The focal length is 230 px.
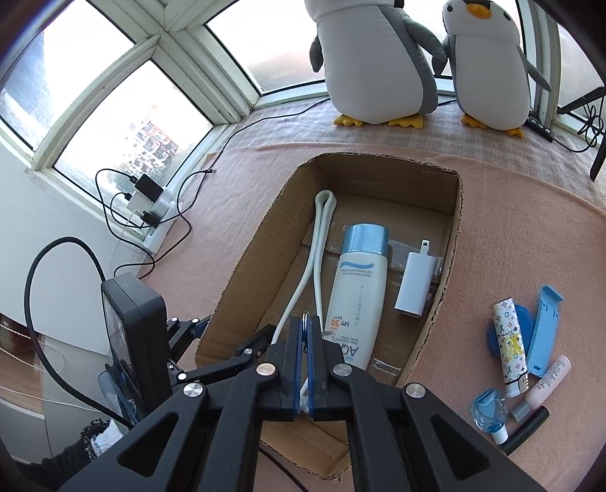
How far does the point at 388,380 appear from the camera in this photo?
0.559 feet

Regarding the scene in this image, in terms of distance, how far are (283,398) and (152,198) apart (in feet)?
1.716

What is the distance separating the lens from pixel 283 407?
0.214 feet

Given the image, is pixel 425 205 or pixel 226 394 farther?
pixel 425 205

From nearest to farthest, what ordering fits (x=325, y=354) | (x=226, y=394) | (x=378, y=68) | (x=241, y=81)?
(x=226, y=394)
(x=325, y=354)
(x=378, y=68)
(x=241, y=81)

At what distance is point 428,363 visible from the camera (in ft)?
0.548

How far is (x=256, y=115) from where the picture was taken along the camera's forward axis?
0.518 meters

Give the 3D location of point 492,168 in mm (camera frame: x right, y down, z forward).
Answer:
(230, -115, 199)

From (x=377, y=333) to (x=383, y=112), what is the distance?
30.4 centimetres

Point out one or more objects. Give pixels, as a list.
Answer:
- pale tube (545, 385)
- blue stand (544, 329)
- small blue bottle (490, 412)
- patterned tube (509, 340)

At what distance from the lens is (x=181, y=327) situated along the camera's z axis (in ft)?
0.713

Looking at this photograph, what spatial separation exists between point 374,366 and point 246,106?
0.655 m

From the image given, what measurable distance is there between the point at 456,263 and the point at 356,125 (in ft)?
0.890

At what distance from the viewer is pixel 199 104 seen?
480 millimetres

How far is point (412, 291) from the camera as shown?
161 millimetres

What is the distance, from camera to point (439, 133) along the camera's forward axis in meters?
0.255

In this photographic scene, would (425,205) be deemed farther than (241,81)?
No

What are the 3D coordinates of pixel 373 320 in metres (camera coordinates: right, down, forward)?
(0.055, 0.045, 0.176)
